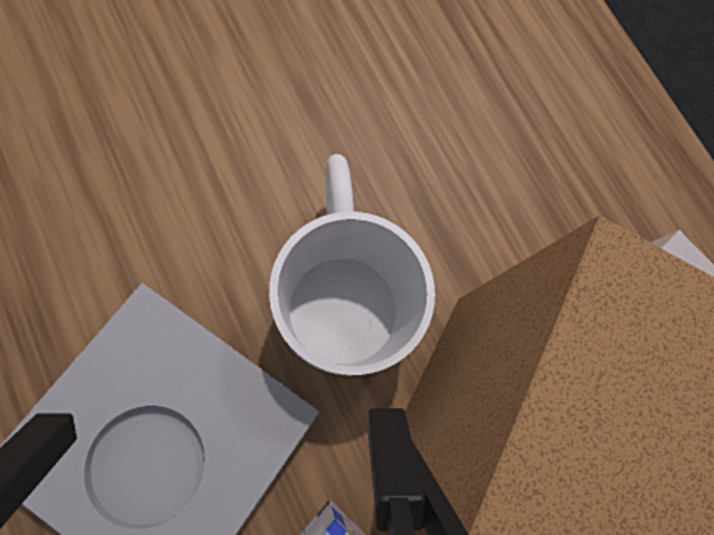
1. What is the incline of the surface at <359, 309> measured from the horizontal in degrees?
Approximately 0 degrees
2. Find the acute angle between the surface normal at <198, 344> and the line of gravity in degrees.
Approximately 0 degrees
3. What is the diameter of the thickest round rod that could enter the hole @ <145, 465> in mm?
Approximately 52 mm
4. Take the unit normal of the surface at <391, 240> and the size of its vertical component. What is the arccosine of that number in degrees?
Approximately 88 degrees
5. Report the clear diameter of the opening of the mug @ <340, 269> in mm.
Approximately 64 mm
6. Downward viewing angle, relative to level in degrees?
Approximately 74 degrees
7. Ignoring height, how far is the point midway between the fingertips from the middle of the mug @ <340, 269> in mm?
Approximately 61 mm
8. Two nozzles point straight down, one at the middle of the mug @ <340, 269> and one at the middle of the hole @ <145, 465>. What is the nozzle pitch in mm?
Approximately 117 mm
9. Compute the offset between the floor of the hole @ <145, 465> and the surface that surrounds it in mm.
Approximately 7 mm
